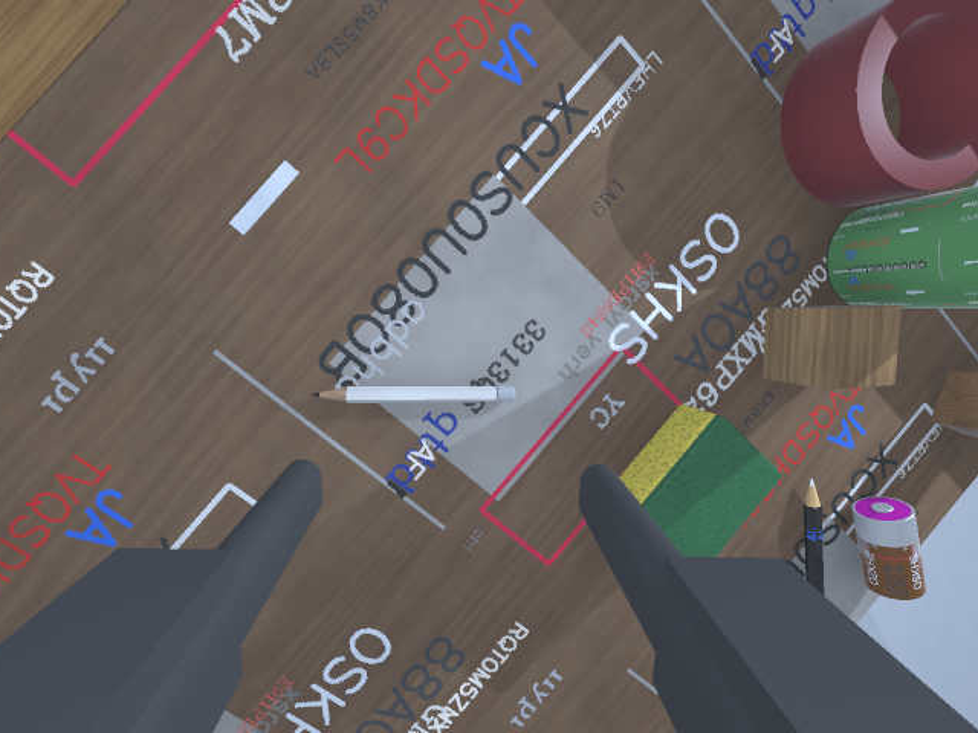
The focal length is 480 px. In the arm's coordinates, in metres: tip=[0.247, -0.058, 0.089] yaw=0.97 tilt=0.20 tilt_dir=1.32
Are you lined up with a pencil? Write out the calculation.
Pencil: at (419, 394)
Going straight down, the gripper lands at: (408, 401)
Gap right in the picture ≈ 0.007 m
Gap up in the picture ≈ 0.005 m
Picture right, in the arm's axes = (cos(yaw), sin(yaw)) = (cos(0.97), sin(0.97)) = (0.565, 0.825)
Picture up, in the arm's axes = (-sin(yaw), cos(yaw)) = (-0.825, 0.565)
Move = gap right × picture right + gap up × picture up = 0.007 × (0.565, 0.825) + 0.005 × (-0.825, 0.565) = (0.000, 0.009) m
New position = tip + move = (0.247, -0.058) + (0.000, 0.009) = (0.247, -0.049) m
Length of the move = √(0.000² + 0.009²) = 0.009 m
Lined up (within 0.02 m)? 0.009 < 0.02, so yes
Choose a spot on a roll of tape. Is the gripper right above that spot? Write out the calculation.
Roll of tape: at (931, 86)
Going straight down, the gripper lands at: (408, 401)
Gap right in the picture ≈ 0.321 m
Gap up in the picture ≈ 0.193 m
Picture right, in the arm's axes = (cos(yaw), sin(yaw)) = (cos(0.97), sin(0.97)) = (0.565, 0.825)
Picture up, in the arm's axes = (-sin(yaw), cos(yaw)) = (-0.825, 0.565)
Move = gap right × picture right + gap up × picture up = 0.321 × (0.565, 0.825) + 0.193 × (-0.825, 0.565) = (0.022, 0.374) m
New position = tip + move = (0.247, -0.058) + (0.022, 0.374) = (0.269, 0.316) m
Length of the move = √(0.022² + 0.374²) = 0.375 m
Lined up (within 0.02 m)? 0.375 ≥ 0.02, so no
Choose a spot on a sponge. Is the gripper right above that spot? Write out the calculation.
Sponge: at (700, 480)
Going straight down, the gripper lands at: (408, 401)
Gap right in the picture ≈ 0.166 m
Gap up in the picture ≈ -0.044 m
Picture right, in the arm's axes = (cos(yaw), sin(yaw)) = (cos(0.97), sin(0.97)) = (0.565, 0.825)
Picture up, in the arm's axes = (-sin(yaw), cos(yaw)) = (-0.825, 0.565)
Move = gap right × picture right + gap up × picture up = 0.166 × (0.565, 0.825) + (-0.044) × (-0.825, 0.565) = (0.130, 0.112) m
New position = tip + move = (0.247, -0.058) + (0.130, 0.112) = (0.377, 0.054) m
Length of the move = √(0.130² + 0.112²) = 0.172 m
Lined up (within 0.02 m)? 0.172 ≥ 0.02, so no
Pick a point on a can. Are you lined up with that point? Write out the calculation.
Can: at (977, 246)
Going straight down, the gripper lands at: (408, 401)
Gap right in the picture ≈ 0.274 m
Gap up in the picture ≈ 0.087 m
Picture right, in the arm's axes = (cos(yaw), sin(yaw)) = (cos(0.97), sin(0.97)) = (0.565, 0.825)
Picture up, in the arm's axes = (-sin(yaw), cos(yaw)) = (-0.825, 0.565)
Move = gap right × picture right + gap up × picture up = 0.274 × (0.565, 0.825) + 0.087 × (-0.825, 0.565) = (0.083, 0.275) m
New position = tip + move = (0.247, -0.058) + (0.083, 0.275) = (0.330, 0.217) m
Length of the move = √(0.083² + 0.275²) = 0.287 m
Lined up (within 0.02 m)? 0.287 ≥ 0.02, so no
